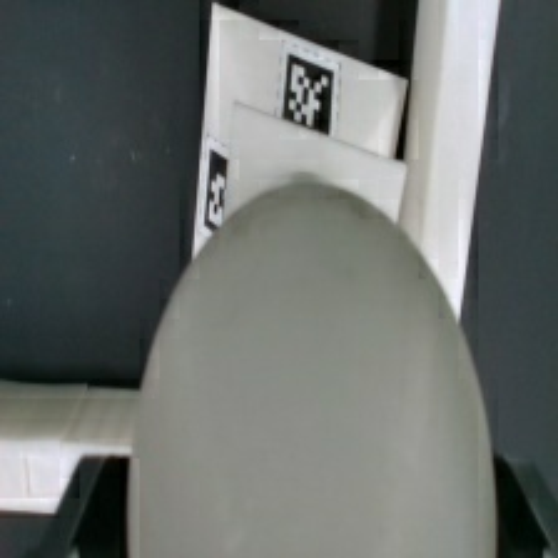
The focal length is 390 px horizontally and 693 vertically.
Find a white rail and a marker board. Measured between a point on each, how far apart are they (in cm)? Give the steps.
White rail: at (454, 150), depth ≈ 16.0 cm
Marker board: at (312, 63), depth ≈ 17.0 cm
Difference in the image plane ≈ 6.1 cm
Depth difference = 17.0 − 16.0 = 1.0 cm
Total distance = √(difference in the image plane² + depth difference²) = √(6.1² + 1.0²) = 6.2 cm
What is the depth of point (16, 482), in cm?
17.3
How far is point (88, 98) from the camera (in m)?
0.17
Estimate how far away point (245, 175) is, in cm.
16.6
